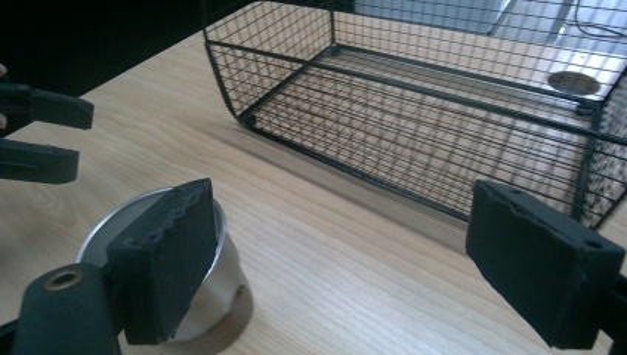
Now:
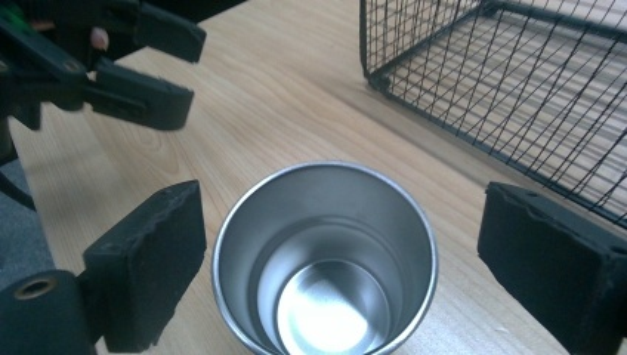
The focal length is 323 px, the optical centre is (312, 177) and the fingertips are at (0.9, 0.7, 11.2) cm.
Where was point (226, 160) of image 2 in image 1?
[120, 205]
